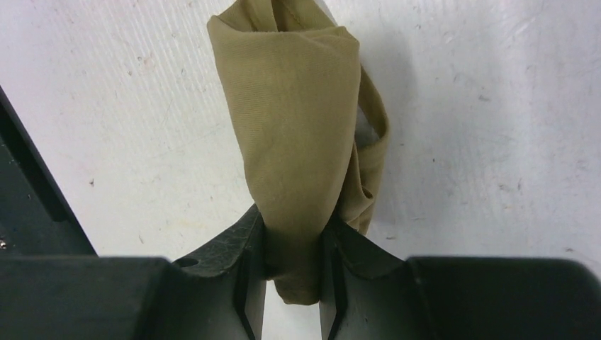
Prompt: Depth of the khaki fabric at (300,134) minus depth of the surface at (476,282)?
1) 6 centimetres 2) 3 centimetres
Response: 1) 6 centimetres

Prompt: Is it the case that the surface at (125,179) lies farther from the camera than the surface at (475,40)?
1) Yes 2) No
Response: 1) Yes

Prompt: Of the two, the surface at (348,49) and the surface at (200,84), which one is farther back?
1) the surface at (348,49) 2) the surface at (200,84)
Response: 2) the surface at (200,84)

Prompt: Looking at this photo, is the surface at (135,159) farther from the camera than the surface at (207,42)?
1) No 2) Yes
Response: 2) Yes

Prompt: How far is the khaki fabric at (300,134) located from the surface at (207,42)?
1) 8 centimetres 2) 4 centimetres
Response: 1) 8 centimetres

